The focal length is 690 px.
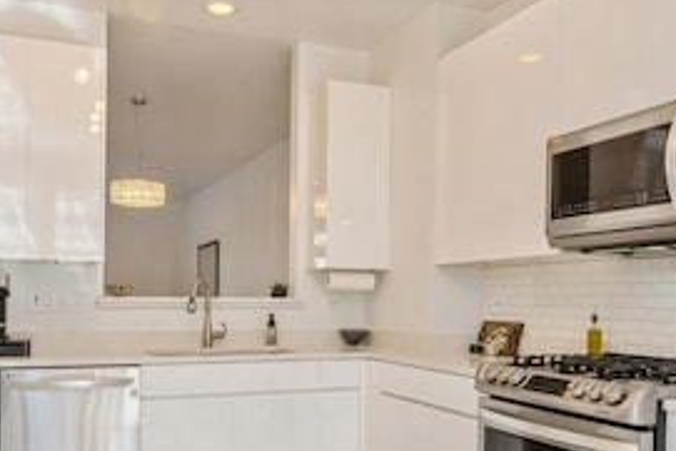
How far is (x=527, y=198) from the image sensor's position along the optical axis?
3.06 metres

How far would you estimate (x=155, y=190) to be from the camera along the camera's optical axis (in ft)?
20.1

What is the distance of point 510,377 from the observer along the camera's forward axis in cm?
253

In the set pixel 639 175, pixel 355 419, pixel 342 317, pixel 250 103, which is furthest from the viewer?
pixel 250 103

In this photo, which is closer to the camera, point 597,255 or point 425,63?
point 597,255

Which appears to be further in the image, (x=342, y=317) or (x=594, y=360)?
(x=342, y=317)

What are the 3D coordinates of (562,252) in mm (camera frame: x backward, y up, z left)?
(-2983, -134, -933)

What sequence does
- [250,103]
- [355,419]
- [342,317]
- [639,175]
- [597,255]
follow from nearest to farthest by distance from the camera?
1. [639,175]
2. [597,255]
3. [355,419]
4. [342,317]
5. [250,103]

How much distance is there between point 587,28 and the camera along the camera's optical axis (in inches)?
111

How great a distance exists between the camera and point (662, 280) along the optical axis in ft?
9.22

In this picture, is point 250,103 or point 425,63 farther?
point 250,103

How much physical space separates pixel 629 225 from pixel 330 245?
186 cm

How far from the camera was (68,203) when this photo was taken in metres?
3.52

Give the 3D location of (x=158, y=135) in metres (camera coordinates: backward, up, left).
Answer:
(-6.90, 0.85, 1.79)

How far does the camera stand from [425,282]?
376 cm

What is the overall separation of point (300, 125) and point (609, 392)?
2721 mm

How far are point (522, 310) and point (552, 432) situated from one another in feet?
4.24

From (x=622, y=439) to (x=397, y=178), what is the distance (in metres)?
2.31

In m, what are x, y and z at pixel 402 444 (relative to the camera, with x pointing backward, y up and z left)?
(-3.30, -1.09, -0.31)

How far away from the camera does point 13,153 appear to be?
3433 millimetres

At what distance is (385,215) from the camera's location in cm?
415

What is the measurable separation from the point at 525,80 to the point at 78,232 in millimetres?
2264

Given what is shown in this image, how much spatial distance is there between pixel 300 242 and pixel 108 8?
5.56 ft
